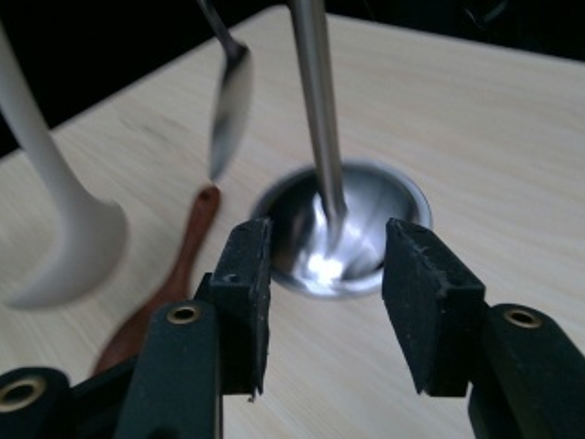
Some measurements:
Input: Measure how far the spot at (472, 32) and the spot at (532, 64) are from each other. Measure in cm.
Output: 119.1
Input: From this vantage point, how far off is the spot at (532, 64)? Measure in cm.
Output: 43.4
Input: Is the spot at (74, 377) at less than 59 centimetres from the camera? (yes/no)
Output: yes
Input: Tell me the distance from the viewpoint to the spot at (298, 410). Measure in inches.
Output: 9.1
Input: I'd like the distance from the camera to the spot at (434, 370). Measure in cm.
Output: 7.4
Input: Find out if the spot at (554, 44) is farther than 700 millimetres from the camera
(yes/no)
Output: yes
